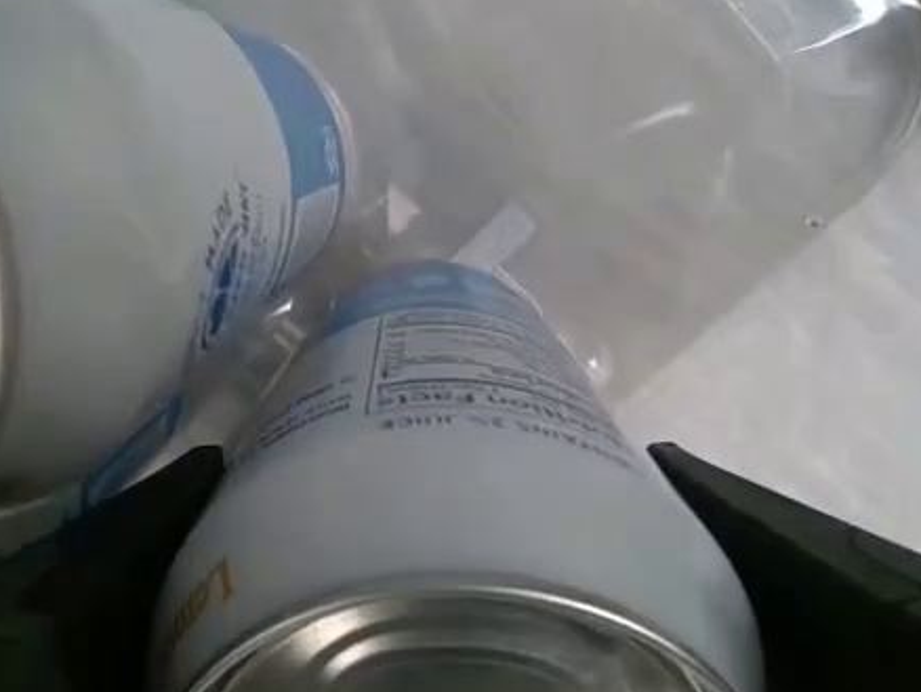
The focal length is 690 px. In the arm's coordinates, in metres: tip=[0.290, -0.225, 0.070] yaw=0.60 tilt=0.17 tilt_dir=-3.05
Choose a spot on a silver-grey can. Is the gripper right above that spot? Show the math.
Silver-grey can: at (453, 566)
Going straight down, the gripper lands at: (431, 473)
Gap right in the picture ≈ 0.004 m
Gap up in the picture ≈ 0.017 m, ignoring height (the point only appears below the landing spot because of the viewpoint)
Picture right, in the arm's axes = (cos(yaw), sin(yaw)) = (cos(0.60), sin(0.60)) = (0.825, 0.565)
Picture up, in the arm's axes = (-sin(yaw), cos(yaw)) = (-0.565, 0.825)
Move = gap right × picture right + gap up × picture up = 0.004 × (0.825, 0.565) + 0.017 × (-0.565, 0.825) = (-0.006, 0.016) m
Target = tip + move = (0.290, -0.225) + (-0.006, 0.016) = (0.284, -0.209) m
Length of the move = √((-0.006)² + 0.016²) = 0.017 m
Lined up (within 0.02 m)? 0.017 < 0.02, so yes
